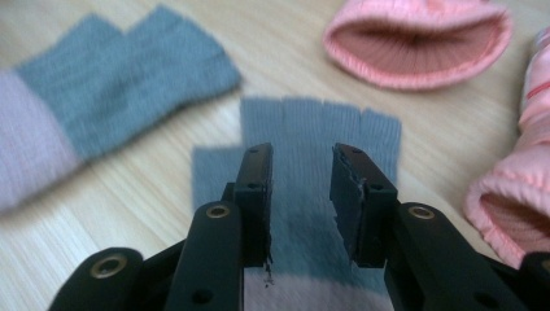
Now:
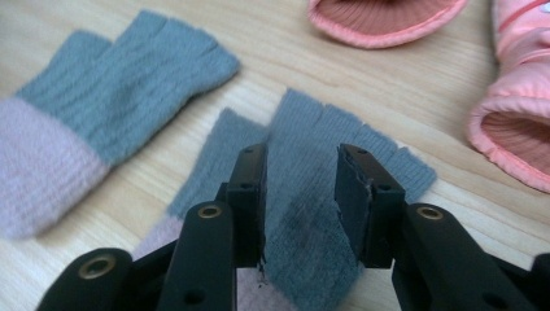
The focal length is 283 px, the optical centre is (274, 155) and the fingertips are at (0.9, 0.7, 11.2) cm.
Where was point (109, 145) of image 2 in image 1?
[86, 138]
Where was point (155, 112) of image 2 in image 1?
[141, 112]
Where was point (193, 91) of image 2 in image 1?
[185, 98]
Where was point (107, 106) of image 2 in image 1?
[94, 98]
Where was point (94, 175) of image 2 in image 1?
[63, 166]
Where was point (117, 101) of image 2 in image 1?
[106, 94]
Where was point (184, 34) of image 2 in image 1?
[194, 36]
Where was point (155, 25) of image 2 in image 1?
[167, 21]
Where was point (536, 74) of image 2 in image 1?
[548, 162]
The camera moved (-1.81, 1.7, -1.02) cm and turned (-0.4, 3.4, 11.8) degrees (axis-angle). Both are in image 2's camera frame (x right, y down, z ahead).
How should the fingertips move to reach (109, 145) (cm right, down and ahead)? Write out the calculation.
Match in image 1: (86, 138)
Lens distortion: small
Corrected for the turn = (86, 138) rotated by (0.4, -3.4, -11.8) degrees = (61, 178)
Shift in x = 61 - 109 = -48 px
Pixels from centre = 61 - 274 = -213 px
Depth = (focal length · move right - pixels from centre · move ahead) / shift = (283 · (-1.81) - (-213) · (-1.02)) / (-48) = (-512.23 - 217.26) / (-48) = -729.49 / (-48) = 15.2 cm
Right of the camera = (x - centre x) · depth / focal length = (109 - 274) · 15.2 / 283 = -8.9 cm
Down from the camera = (y - centre y) · depth / focal length = (145 - 155) · 15.2 / 283 = -0.5 cm
From the fingertips = (right, down, depth) - fingertips = (-8.9, -0.5, 15.2) - (0.9, 0.7, 11.2) = (-9.8, -1.2, 4.0) cm
Would the fingertips close on that exact spot? no
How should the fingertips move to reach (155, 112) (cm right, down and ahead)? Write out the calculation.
Match in image 1: (141, 112)
Lens distortion: small
Corrected for the turn = (141, 112) rotated by (0.4, -3.4, -11.8) degrees = (113, 139)
Shift in x = 113 - 155 = -42 px
Pixels from centre = 113 - 274 = -161 px
Depth = (focal length · move right - pixels from centre · move ahead) / shift = (283 · (-1.81) - (-161) · (-1.02)) / (-42) = (-512.23 - 164.22) / (-42) = -676.45 / (-42) = 16.1 cm
Right of the camera = (x - centre x) · depth / focal length = (155 - 274) · 16.1 / 283 = -6.8 cm
Down from the camera = (y - centre y) · depth / focal length = (112 - 155) · 16.1 / 283 = -2.4 cm
From the fingertips = (right, down, depth) - fingertips = (-6.8, -2.4, 16.1) - (0.9, 0.7, 11.2) = (-7.7, -3.1, 4.9) cm
Would the fingertips close on that exact spot? no
